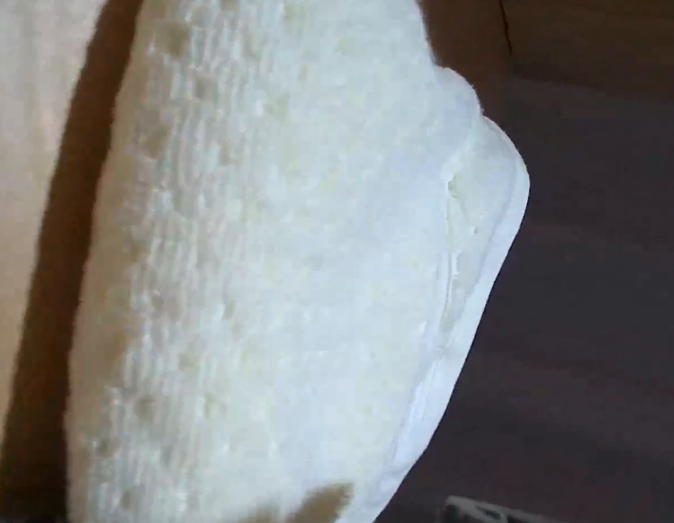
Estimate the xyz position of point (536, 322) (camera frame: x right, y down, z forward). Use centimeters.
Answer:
(34.2, 9.8, 94.5)

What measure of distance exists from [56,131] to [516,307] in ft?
3.115

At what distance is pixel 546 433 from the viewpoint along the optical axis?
2.992 ft

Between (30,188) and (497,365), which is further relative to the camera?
(497,365)

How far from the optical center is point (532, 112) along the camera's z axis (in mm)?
995

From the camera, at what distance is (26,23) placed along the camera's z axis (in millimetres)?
73

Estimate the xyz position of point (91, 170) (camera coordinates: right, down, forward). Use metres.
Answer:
(-0.041, -0.016, 0.089)

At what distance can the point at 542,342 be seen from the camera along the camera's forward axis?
93.6 cm

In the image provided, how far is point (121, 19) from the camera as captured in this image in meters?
0.089

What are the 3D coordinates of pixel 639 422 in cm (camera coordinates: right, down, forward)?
(50.3, 25.4, 87.3)

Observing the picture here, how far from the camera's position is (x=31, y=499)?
0.089 m

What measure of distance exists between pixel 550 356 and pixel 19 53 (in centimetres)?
96.6

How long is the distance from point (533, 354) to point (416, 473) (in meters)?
0.297

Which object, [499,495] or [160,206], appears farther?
[499,495]

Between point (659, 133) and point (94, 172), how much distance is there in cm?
103.9

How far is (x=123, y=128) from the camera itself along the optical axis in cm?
8.6

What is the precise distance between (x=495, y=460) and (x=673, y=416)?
0.297 meters

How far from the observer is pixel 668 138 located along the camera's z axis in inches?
36.28

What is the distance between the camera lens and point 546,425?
91.4cm

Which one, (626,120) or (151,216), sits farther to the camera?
(626,120)
